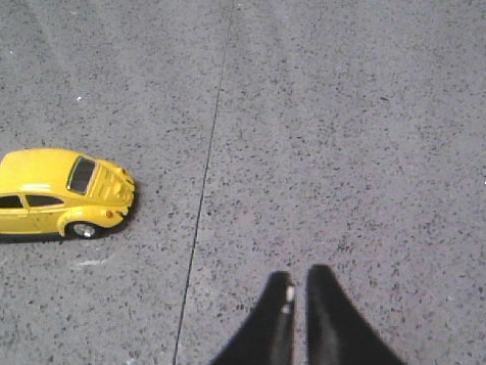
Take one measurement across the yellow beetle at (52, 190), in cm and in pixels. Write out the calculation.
Actual span ~ 4.7 cm
Endpoints: (51, 149), (54, 232)
Span in pixels = sqrt((54 - 51)**2 + (232 - 149)**2) = 83 px
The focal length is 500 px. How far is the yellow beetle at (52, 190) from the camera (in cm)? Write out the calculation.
Depth = focal length * actual span / span in pixels = 500 * 4.7 / 83 = 28.3 cm
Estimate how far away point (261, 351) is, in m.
0.08
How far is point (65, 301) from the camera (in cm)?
26.5
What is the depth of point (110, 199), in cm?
28.8
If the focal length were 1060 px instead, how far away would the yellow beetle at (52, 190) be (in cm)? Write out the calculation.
Depth = focal length * actual span / span in pixels = 1060 * 4.7 / 83 = 60.0 cm
